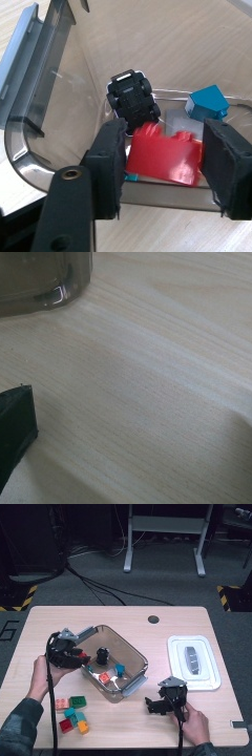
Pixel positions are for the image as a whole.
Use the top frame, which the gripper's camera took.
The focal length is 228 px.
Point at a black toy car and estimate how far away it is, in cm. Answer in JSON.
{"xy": [132, 99], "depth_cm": 22.2}
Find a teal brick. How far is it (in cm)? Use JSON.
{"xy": [207, 105], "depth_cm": 23.0}
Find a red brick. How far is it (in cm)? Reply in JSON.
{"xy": [164, 154], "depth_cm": 9.8}
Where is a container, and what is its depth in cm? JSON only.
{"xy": [52, 79], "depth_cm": 14.4}
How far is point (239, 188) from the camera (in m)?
0.07
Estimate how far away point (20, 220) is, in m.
0.06
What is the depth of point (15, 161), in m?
0.11
